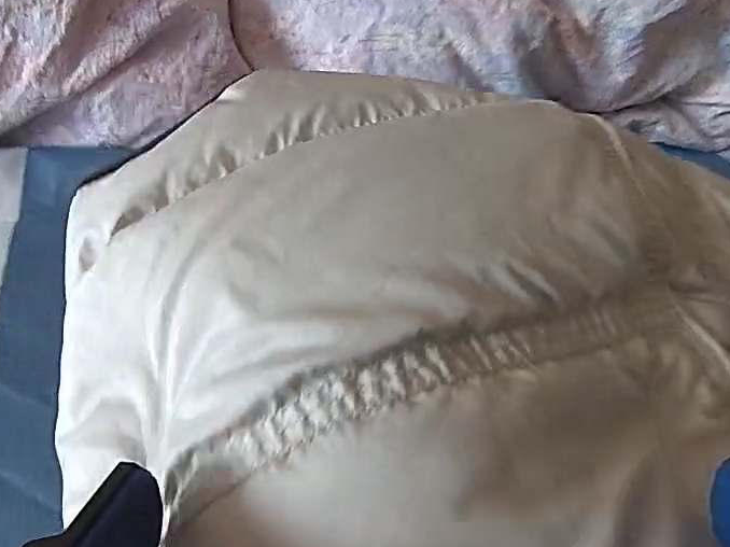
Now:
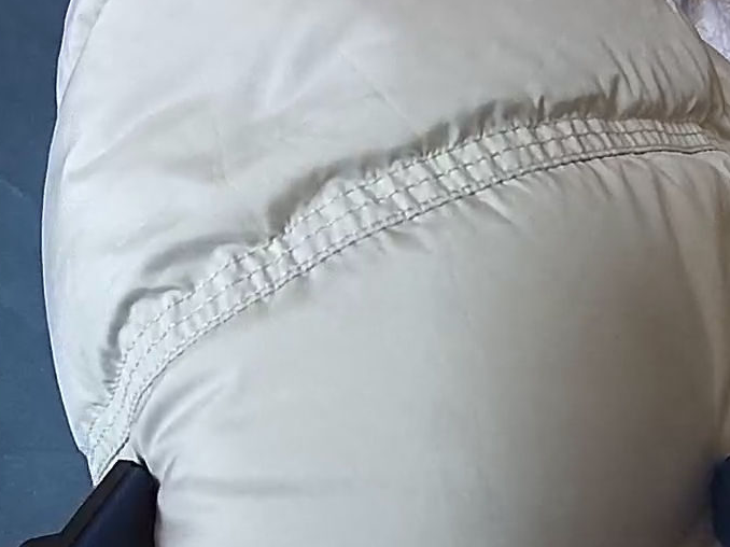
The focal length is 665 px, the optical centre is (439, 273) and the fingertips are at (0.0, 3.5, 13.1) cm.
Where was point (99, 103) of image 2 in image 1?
[67, 388]
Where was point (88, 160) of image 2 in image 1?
[64, 432]
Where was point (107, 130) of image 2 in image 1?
[73, 410]
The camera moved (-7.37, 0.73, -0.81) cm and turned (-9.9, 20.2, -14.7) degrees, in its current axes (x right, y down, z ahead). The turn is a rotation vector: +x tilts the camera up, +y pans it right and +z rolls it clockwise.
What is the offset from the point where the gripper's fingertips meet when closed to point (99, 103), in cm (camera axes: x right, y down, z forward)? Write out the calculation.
Same point in image 1: (67, 388)
Lens distortion: too large to triangulate
Estimated depth ~ 12.1 cm
Right of the camera ~ -7.0 cm
Down from the camera ~ -3.5 cm
Offset = (right, down, depth) - fingertips = (-7.0, -3.5, 12.1) - (0.0, 3.5, 13.1) = (-7.0, -7.0, -1.0) cm
Would the fingertips close on that exact spot? no
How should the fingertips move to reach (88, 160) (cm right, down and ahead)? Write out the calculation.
Same point in image 1: (64, 432)
Lens distortion: too large to triangulate
Estimated depth ~ 11.8 cm
Right of the camera ~ -7.0 cm
Down from the camera ~ -2.2 cm
Offset = (right, down, depth) - fingertips = (-7.0, -2.2, 11.8) - (0.0, 3.5, 13.1) = (-7.0, -5.7, -1.3) cm
Would the fingertips close on that exact spot? no
